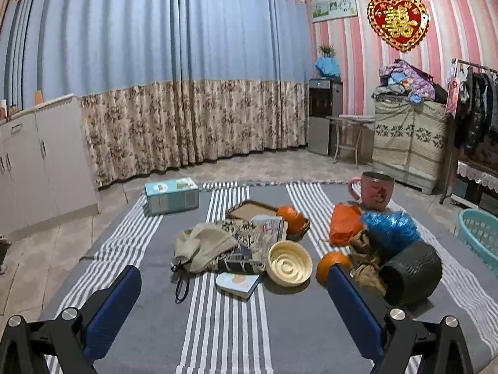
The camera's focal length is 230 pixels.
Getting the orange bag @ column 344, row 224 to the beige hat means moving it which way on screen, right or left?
Left.
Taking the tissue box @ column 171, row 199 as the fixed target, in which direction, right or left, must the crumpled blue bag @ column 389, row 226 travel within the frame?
Left.
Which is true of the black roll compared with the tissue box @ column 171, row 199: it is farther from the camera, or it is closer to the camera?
Closer.
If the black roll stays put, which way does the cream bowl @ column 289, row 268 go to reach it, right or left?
Right.
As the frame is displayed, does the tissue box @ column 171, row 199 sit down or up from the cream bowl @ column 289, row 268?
Up.
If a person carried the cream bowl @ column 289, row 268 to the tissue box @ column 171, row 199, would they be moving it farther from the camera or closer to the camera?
Farther.
